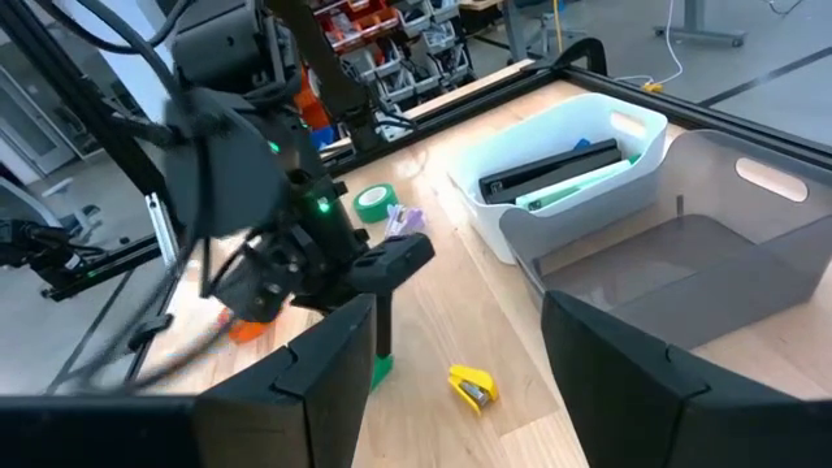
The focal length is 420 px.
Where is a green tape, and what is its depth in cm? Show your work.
Location: (377, 196)
Edges: (357, 212), (394, 194)
Span in pixels = sqrt((394 - 357)^2 + (212 - 194)^2) = 41 px
Actual span: about 5.7 cm
Distance = focal length * actual span / span in pixels = 420 * 5.7 / 41 = 58.4 cm
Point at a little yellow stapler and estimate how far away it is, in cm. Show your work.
Location: (472, 382)
Edges: (456, 365), (489, 401)
Span in pixels = sqrt((489 - 456)^2 + (401 - 365)^2) = 49 px
Actual span: about 3.6 cm
Distance = focal length * actual span / span in pixels = 420 * 3.6 / 49 = 30.9 cm
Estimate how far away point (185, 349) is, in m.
0.505
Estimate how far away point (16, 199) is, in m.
2.713
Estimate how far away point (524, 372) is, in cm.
32.1
